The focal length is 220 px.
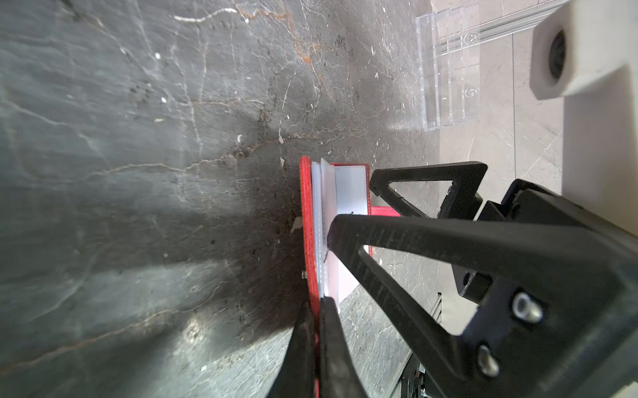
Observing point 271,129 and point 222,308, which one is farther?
point 271,129

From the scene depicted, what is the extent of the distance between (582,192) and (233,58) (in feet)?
0.562

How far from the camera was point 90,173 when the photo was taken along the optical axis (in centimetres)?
6.8

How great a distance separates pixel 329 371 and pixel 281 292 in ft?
0.258

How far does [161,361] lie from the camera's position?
0.270 ft

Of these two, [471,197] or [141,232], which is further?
[471,197]

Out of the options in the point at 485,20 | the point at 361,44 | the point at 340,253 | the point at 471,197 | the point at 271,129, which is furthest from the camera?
the point at 485,20

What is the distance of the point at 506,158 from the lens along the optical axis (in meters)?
0.618

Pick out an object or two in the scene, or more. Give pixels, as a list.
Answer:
- white pages (351,192)

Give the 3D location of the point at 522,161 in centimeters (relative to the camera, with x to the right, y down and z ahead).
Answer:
(54.8, -6.8, 59.7)

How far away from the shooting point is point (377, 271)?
0.091 metres

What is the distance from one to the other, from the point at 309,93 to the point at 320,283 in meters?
0.117

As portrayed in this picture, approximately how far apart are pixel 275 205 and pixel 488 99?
78.5 centimetres

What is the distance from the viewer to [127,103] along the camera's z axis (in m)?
0.075

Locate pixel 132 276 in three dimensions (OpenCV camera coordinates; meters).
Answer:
(-0.063, 0.028, 0.076)

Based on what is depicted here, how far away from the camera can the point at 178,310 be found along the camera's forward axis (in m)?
0.087

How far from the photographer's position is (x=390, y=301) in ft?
0.285

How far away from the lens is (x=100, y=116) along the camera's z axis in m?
0.069
